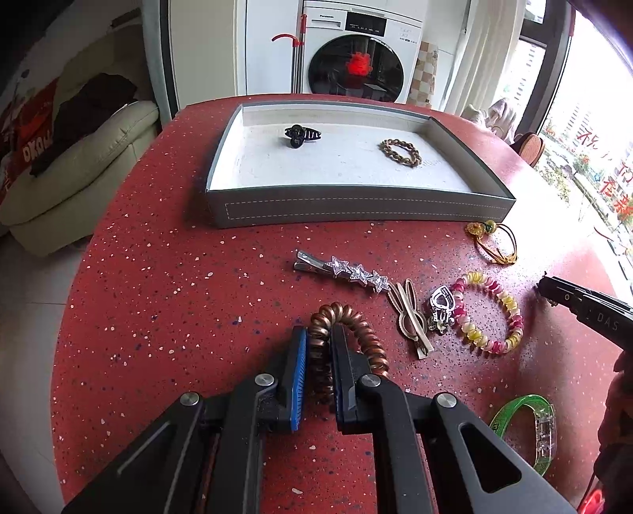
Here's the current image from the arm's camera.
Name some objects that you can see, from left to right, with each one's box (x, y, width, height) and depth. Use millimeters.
black hair claw clip: [285, 124, 36, 24], 239 mm
silver star hair clip: [294, 250, 96, 43], 151 mm
brown beaded bracelet: [379, 139, 43, 29], 242 mm
pink and yellow bracelet: [450, 272, 74, 82], 139 mm

